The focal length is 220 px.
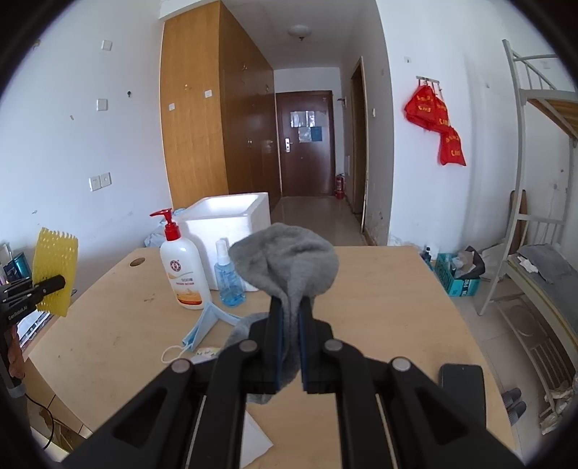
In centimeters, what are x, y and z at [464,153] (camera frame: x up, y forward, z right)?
(71.8, 122.0, 136.3)

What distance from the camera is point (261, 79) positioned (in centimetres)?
242.6

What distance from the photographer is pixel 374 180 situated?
6.333ft

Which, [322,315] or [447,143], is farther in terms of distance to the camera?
[447,143]

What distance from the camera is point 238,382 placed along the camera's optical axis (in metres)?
0.06

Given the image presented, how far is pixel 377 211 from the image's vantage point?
6.282ft

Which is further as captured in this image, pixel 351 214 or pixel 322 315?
pixel 351 214

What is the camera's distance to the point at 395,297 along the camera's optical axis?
392 millimetres

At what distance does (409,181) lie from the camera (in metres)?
1.41

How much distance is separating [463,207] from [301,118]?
3.14 meters

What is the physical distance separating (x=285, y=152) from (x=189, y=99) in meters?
2.62

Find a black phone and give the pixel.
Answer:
(462,379)

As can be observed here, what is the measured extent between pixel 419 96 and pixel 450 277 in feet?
4.38

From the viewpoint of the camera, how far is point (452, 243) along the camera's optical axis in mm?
1567

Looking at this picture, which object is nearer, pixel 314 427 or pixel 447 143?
pixel 314 427

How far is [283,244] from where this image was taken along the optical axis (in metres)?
0.14

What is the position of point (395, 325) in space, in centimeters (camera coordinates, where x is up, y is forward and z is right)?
(-13.5, 32.6, 17.7)

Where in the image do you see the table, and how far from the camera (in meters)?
(379, 296), 0.399 meters

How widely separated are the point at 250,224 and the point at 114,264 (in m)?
1.35

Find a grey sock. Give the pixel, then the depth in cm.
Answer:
(289, 263), 12.9 cm
